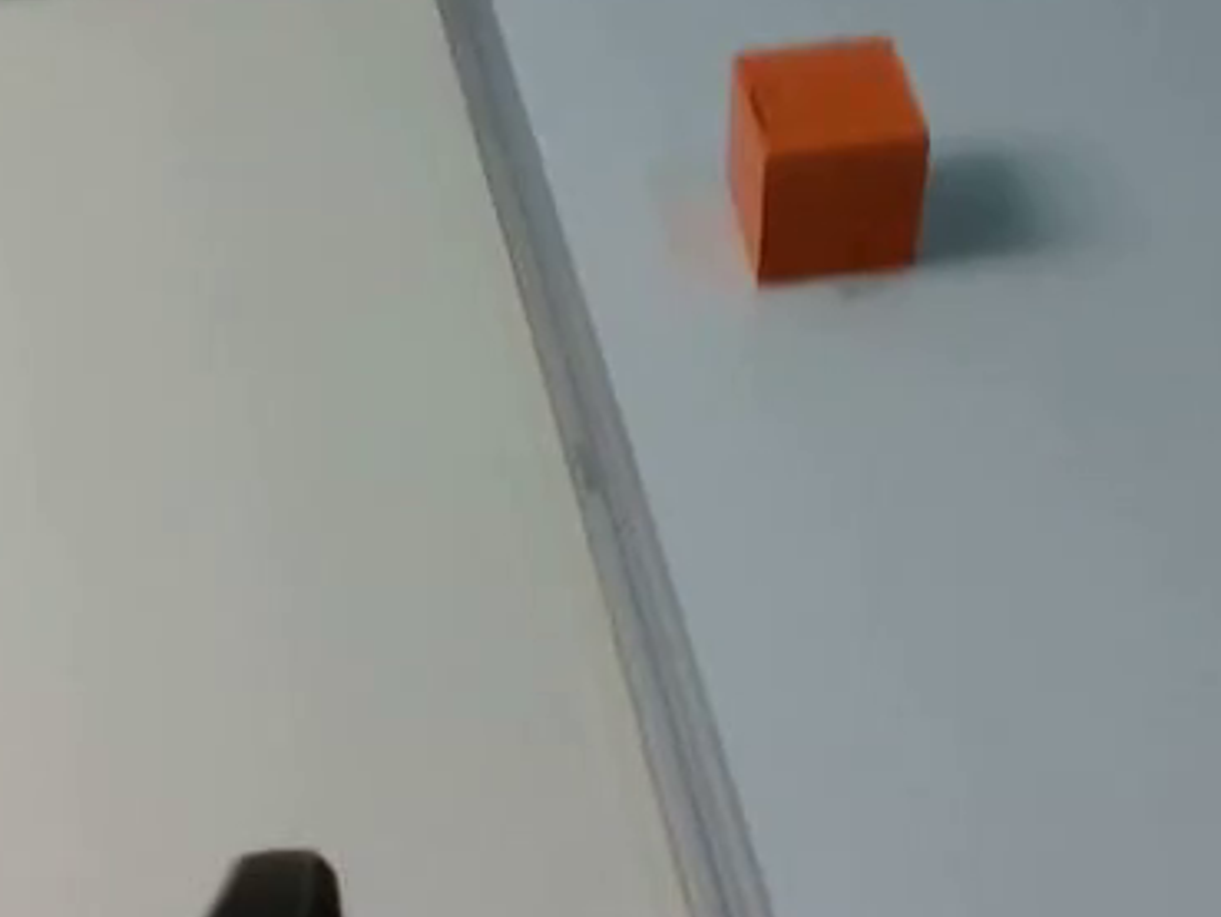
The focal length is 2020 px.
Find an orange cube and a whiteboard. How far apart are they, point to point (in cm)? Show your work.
Orange cube: pixel (828, 127), depth: about 59.7 cm
Whiteboard: pixel (1047, 557), depth: about 54.8 cm
Difference across the image: about 13.2 cm
Depth difference = 59.7 - 54.8 = 4.9 cm
Distance = sqrt(difference across the image^2 + depth difference^2) = sqrt(13.2^2 + 4.9^2) = 14.1 cm
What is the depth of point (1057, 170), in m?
0.67
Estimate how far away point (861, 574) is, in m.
0.55
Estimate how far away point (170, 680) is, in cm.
53.8
